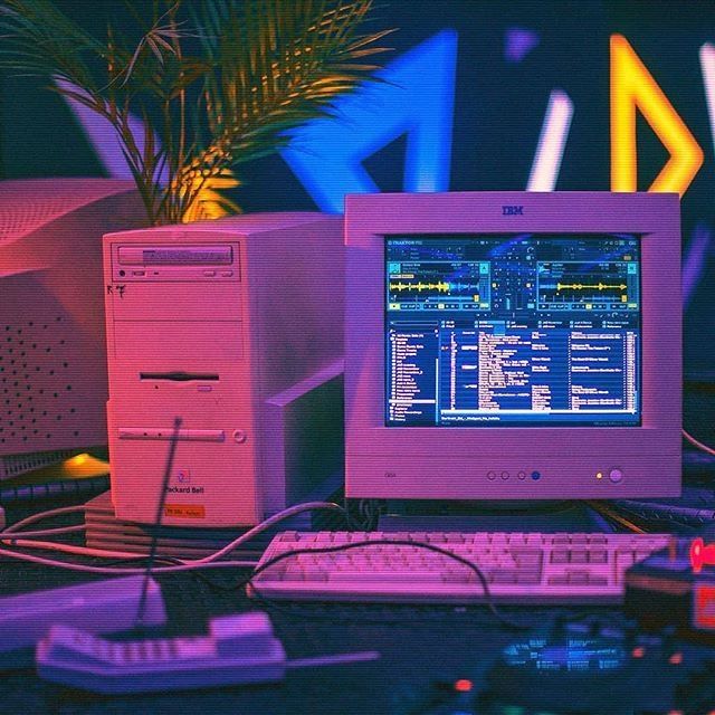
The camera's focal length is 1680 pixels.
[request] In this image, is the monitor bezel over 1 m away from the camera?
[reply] Yes.
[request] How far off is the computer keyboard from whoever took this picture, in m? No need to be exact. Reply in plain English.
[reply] That's 1.8 m.
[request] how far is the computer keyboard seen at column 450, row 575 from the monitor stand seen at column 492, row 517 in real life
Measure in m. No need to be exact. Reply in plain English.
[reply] Around 0.2 m, point to point.
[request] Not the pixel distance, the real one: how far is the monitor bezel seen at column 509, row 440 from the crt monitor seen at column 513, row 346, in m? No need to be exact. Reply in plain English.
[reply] The distance is about 0.1 m.
